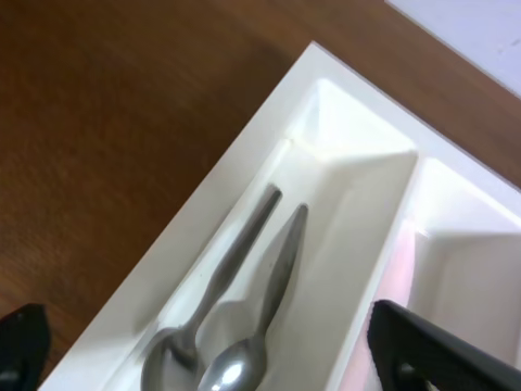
For the fingers to line up with the spoon at x=236, y=373, the hand should shift 0.5 inches right.
Looking down the gripper's axis, the fingertips are behind the spoon at x=236, y=373 by 1.7 inches.
Judging by the wrist camera, the tool tip reaches alignment with the spoon at x=236, y=373 by moving down.
